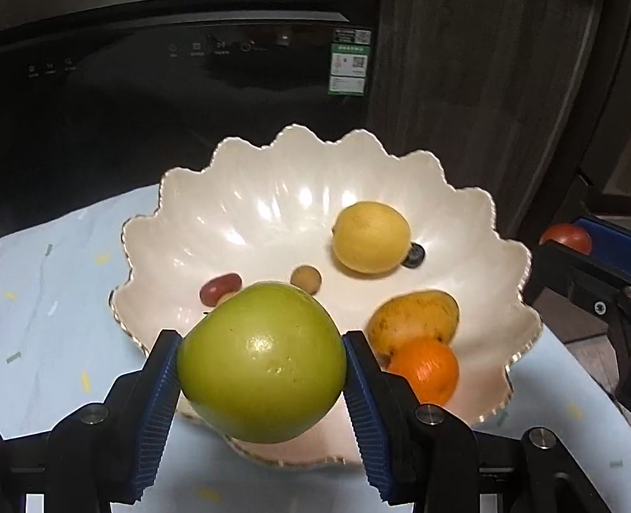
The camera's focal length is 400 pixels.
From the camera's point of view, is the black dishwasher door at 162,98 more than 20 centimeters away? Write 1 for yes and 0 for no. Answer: 1
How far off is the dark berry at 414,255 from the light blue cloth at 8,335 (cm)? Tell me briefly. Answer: roughly 34.3 centimeters
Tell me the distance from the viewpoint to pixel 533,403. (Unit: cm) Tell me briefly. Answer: The depth is 25.3 centimeters.
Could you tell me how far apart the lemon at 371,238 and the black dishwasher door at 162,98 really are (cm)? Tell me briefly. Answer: 31.9 centimeters or so.
